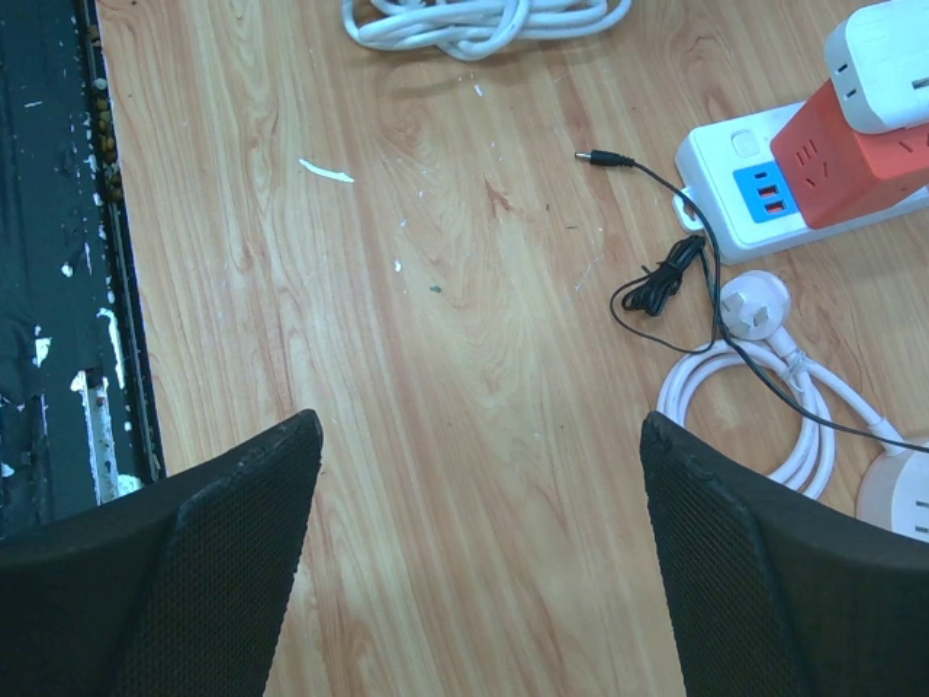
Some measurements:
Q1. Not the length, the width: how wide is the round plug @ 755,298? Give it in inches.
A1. 1.4 in

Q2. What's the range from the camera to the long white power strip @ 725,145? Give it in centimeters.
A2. 35.7 cm

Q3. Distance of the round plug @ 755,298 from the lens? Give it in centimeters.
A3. 33.5 cm

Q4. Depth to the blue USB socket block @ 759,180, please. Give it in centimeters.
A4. 35.3 cm

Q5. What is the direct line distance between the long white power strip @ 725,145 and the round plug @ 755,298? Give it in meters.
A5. 0.092 m

